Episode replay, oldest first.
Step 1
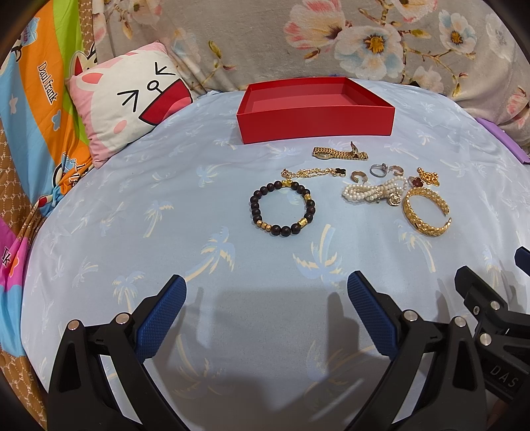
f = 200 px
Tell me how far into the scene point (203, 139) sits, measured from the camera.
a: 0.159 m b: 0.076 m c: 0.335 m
c
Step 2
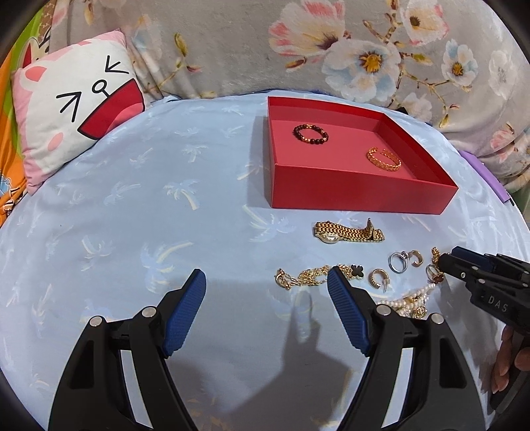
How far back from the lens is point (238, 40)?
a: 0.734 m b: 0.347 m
b
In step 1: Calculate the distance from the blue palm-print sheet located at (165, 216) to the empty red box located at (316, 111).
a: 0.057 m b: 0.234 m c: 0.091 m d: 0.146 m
b
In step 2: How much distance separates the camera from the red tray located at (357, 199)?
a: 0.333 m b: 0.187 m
b
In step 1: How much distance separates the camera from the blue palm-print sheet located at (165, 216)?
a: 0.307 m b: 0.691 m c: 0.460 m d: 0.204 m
d
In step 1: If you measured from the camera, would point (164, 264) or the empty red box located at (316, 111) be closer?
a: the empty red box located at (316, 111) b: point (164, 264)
b
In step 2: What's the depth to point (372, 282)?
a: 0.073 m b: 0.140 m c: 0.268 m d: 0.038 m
b
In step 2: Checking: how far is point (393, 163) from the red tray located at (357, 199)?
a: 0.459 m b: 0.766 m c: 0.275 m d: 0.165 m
d
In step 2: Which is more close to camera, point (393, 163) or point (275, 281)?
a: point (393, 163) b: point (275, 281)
b
